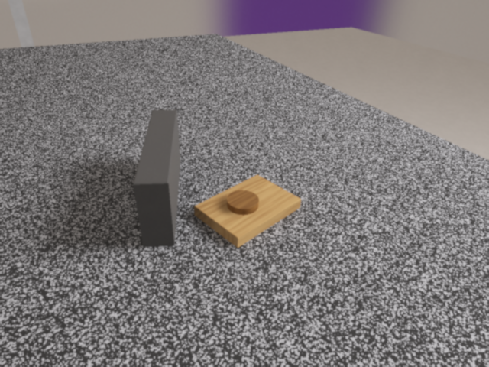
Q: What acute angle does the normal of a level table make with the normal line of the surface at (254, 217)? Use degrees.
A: 1 degree.
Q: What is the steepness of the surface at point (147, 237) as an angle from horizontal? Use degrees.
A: 90 degrees.
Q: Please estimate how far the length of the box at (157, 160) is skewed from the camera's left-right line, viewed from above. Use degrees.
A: 84 degrees.
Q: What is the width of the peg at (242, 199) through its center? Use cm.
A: 3 centimetres.
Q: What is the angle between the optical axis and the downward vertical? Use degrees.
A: 57 degrees.
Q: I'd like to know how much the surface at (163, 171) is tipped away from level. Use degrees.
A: 0 degrees.
